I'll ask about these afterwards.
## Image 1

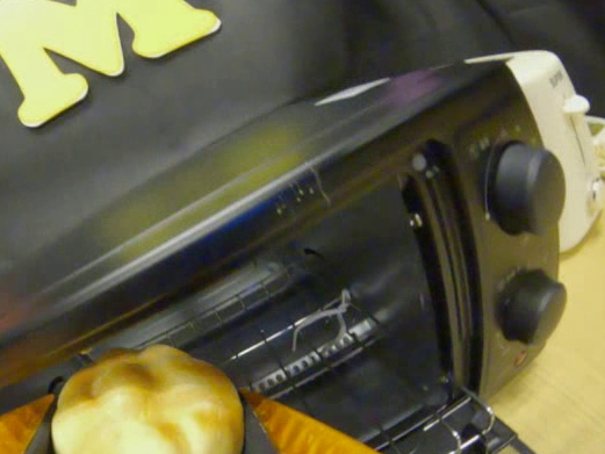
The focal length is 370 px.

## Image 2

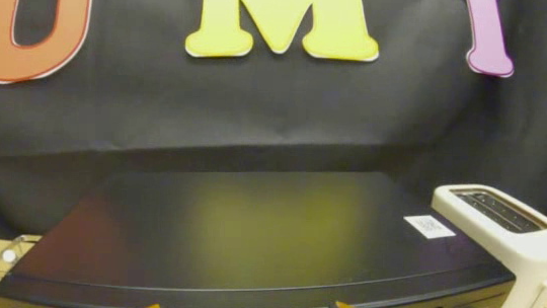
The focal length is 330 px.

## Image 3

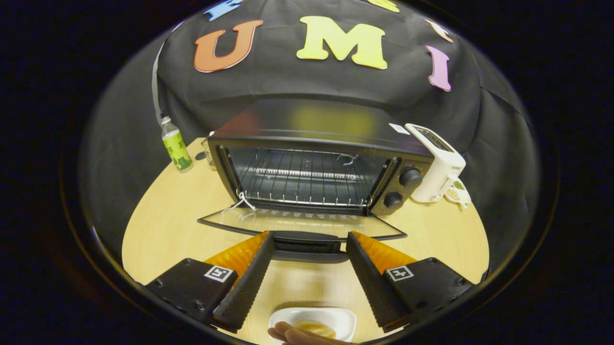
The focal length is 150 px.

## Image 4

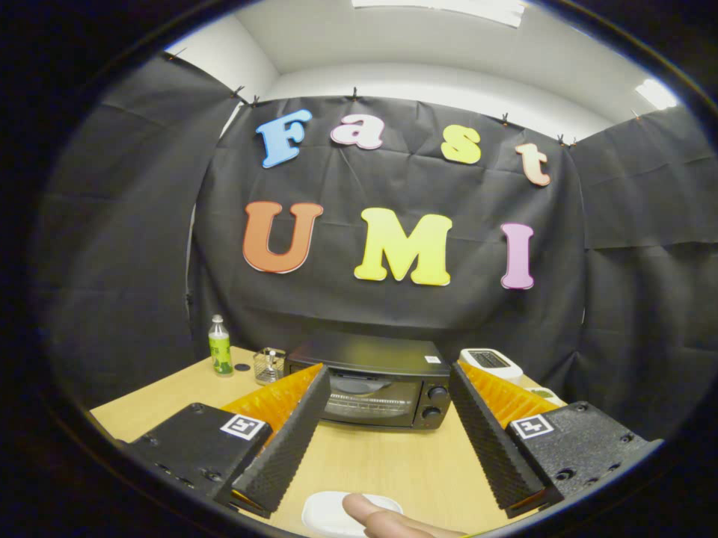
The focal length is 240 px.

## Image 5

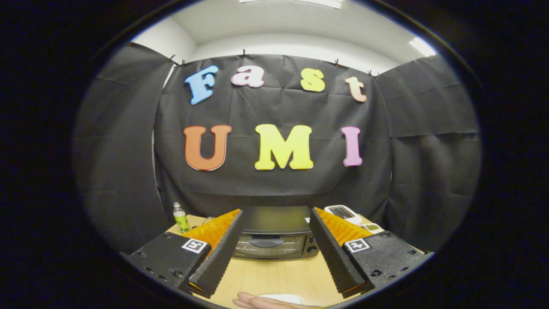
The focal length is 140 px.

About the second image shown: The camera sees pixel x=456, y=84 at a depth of fifty-five centimetres.
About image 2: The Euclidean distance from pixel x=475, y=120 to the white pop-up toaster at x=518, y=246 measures forty-three centimetres.
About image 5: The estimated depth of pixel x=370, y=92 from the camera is eighty-one centimetres.
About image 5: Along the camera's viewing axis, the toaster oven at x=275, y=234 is thirty-three centimetres out.
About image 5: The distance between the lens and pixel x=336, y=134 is seventy-nine centimetres.
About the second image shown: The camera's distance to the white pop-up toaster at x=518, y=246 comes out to twenty-three centimetres.
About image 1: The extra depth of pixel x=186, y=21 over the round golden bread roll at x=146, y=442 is thirty-four centimetres.
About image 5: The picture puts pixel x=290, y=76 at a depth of eighty centimetres.
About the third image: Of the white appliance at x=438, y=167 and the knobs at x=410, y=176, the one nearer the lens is the knobs.
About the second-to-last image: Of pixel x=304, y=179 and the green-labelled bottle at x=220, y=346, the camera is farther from pixel x=304, y=179.
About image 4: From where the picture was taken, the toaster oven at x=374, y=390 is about thirty-five centimetres away.
